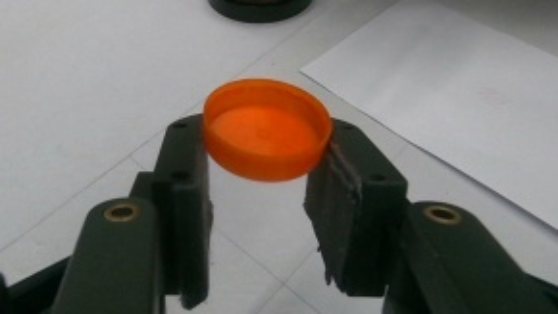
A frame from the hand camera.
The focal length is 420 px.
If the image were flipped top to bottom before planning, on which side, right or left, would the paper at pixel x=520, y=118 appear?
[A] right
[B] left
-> [A] right
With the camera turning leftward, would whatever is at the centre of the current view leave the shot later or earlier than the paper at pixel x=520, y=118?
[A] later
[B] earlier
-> [A] later
